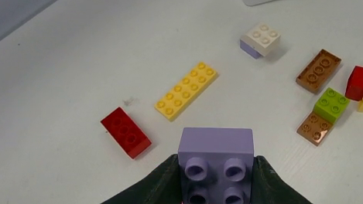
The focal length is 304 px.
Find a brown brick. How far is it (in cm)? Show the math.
Location: (319, 69)
Endpoints: (309, 63), (328, 79)
Span in pixels = √((328 − 309)² + (79 − 63)²) = 25 px
Real span ≈ 3.5 cm
Distance from the camera = focal length × real span ÷ span in pixels = 304 × 3.5 ÷ 25 = 42.6 cm
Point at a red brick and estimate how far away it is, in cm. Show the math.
Location: (125, 132)
Endpoints: (116, 141), (136, 124)
Span in pixels = √((136 − 116)² + (141 − 124)²) = 26 px
Real span ≈ 3.2 cm
Distance from the camera = focal length × real span ÷ span in pixels = 304 × 3.2 ÷ 26 = 37.4 cm
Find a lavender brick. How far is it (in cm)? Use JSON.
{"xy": [214, 151], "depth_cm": 12.2}
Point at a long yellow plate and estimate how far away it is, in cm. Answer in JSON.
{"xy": [186, 90], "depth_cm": 41.4}
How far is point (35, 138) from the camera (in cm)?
40.9
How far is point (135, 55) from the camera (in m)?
0.456
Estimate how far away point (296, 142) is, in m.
0.380
